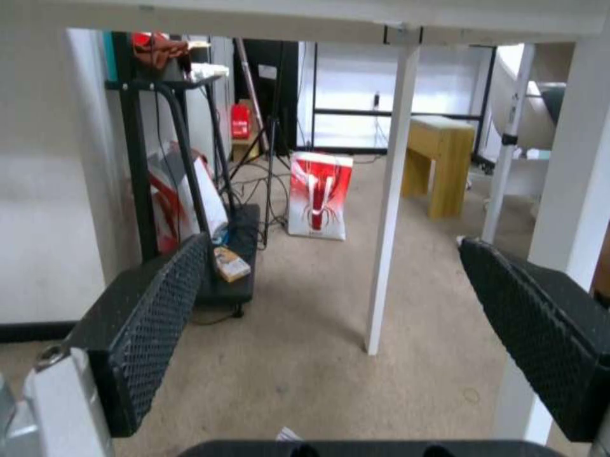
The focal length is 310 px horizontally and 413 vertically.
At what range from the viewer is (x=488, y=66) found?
2734 mm

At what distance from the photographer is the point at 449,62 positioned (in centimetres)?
280.4

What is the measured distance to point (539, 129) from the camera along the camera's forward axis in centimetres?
163.3

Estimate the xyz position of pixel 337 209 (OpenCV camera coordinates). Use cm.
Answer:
(14.7, -7.5, 146.9)

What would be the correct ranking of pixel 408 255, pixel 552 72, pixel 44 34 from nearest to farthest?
pixel 44 34 → pixel 552 72 → pixel 408 255

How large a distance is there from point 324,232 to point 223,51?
135.7 centimetres

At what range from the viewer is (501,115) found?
1810 mm

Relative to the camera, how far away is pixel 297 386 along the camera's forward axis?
83.5cm

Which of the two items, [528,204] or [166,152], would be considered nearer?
[166,152]

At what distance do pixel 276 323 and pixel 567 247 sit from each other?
0.847m

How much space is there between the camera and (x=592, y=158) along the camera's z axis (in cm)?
26.9

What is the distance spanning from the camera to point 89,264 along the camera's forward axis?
0.864 metres

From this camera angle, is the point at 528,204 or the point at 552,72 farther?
the point at 528,204

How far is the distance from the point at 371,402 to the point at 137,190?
81.9 cm

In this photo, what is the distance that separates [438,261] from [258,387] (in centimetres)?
95.5

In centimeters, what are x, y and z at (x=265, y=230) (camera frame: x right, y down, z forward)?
(-19.6, -0.2, 145.8)

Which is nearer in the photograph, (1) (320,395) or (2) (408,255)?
(1) (320,395)

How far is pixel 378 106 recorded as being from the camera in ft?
9.401

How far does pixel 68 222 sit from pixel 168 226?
0.336 meters

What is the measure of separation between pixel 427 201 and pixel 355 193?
0.483m

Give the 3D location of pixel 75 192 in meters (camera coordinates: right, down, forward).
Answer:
(-0.609, -0.076, 0.797)

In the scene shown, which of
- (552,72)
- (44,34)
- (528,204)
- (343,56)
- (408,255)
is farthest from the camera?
(343,56)

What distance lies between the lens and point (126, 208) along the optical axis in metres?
1.018
